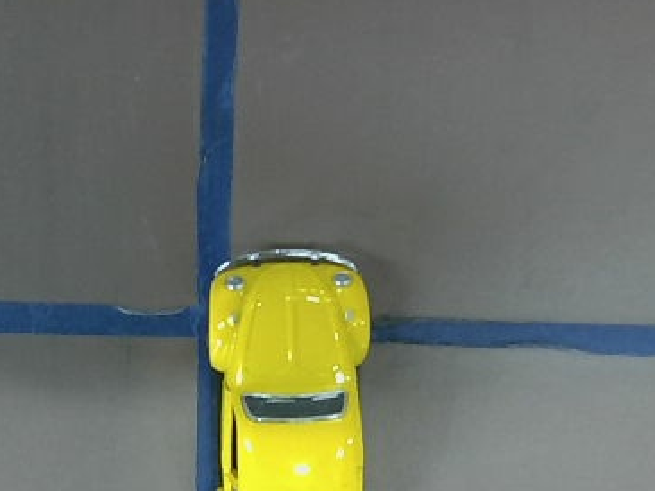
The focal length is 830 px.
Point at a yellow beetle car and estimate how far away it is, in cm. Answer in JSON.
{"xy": [289, 321], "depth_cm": 23.5}
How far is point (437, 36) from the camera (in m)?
0.25
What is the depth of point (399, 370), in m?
0.27
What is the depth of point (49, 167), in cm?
25.0
